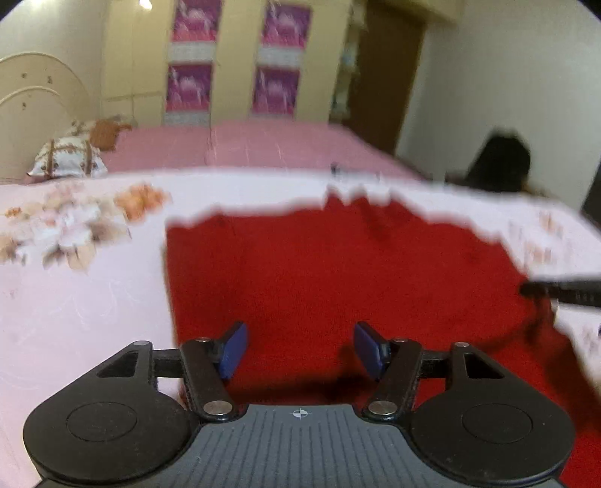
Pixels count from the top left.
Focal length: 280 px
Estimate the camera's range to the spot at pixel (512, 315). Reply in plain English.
Depth: 202 millimeters.
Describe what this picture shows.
A gripper with two dark fingers and blue tips is in front of a red garment spread on a pale floral-patterned surface, with a pink bed and a cream wardrobe in the room behind.
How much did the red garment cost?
Can't tell from the photo.
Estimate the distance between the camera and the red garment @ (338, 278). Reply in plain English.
222 millimeters from the camera.
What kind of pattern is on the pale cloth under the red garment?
It has a floral pattern with orange and pinkish flowers.
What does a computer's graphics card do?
It processes and produces the images shown on the screen.
